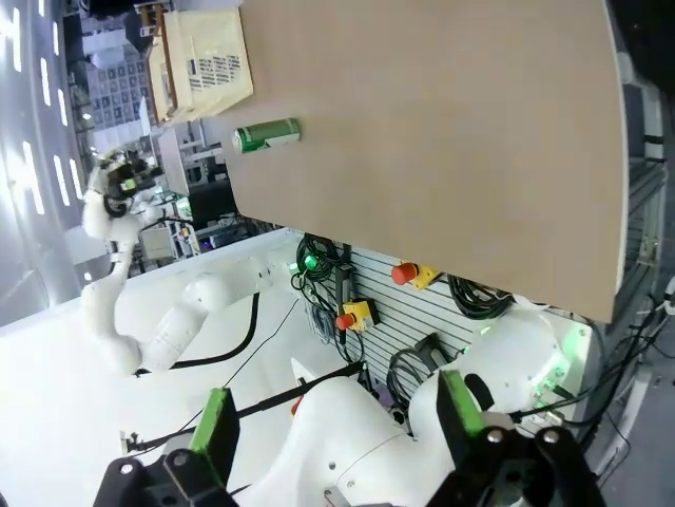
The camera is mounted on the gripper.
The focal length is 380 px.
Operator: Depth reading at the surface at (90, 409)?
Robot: about 1.266 meters
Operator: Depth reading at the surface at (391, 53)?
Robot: about 0.491 meters
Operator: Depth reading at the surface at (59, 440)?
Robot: about 1.183 meters
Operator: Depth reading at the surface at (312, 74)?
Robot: about 0.669 meters
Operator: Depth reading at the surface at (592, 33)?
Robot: about 0.258 meters
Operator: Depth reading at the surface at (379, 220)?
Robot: about 0.672 meters
